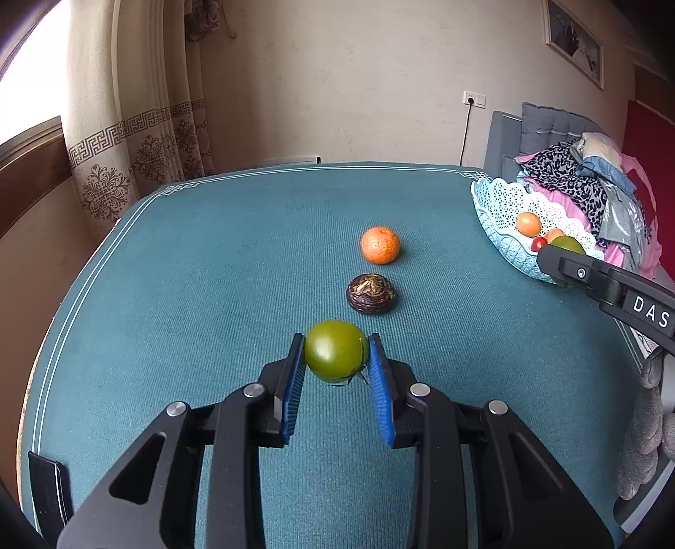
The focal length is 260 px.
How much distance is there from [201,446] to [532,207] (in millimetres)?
477

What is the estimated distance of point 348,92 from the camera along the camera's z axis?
1111mm

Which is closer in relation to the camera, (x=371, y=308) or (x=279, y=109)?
(x=371, y=308)

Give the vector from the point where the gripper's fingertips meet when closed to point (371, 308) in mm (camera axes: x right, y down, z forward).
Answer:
(31, -10, 79)

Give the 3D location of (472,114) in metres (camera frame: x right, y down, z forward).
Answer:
(0.871, -1.027, 1.229)

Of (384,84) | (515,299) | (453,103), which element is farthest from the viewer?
(453,103)

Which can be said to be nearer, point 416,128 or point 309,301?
point 309,301

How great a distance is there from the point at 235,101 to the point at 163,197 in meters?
1.009

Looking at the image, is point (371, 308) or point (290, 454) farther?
point (371, 308)

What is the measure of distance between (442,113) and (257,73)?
1.064 m

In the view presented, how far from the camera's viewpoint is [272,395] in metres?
0.077

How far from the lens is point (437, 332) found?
0.678 ft

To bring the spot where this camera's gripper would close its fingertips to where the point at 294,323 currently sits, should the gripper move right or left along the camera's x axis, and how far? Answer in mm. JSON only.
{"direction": "left", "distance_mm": 33}

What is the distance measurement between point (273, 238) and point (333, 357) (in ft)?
0.734

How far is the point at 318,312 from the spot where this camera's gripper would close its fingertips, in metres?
0.093

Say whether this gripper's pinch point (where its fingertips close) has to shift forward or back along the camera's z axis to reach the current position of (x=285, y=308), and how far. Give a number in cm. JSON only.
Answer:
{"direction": "forward", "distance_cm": 9.4}

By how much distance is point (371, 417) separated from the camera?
0.157 metres

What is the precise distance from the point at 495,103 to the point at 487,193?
155.0 cm

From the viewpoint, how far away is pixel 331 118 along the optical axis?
120.0 cm

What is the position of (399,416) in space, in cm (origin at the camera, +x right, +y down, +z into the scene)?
(2.0, 4.2, 6.9)

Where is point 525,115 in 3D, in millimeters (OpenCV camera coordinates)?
(1194, -1019, 1051)

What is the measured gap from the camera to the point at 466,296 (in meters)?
0.236

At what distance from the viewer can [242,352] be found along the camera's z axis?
7.51 inches

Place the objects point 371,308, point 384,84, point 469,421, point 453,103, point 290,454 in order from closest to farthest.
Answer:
point 469,421
point 290,454
point 371,308
point 384,84
point 453,103

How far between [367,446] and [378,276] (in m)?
0.137

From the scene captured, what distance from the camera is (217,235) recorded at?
30.5 centimetres

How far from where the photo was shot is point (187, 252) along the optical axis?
10.98 inches
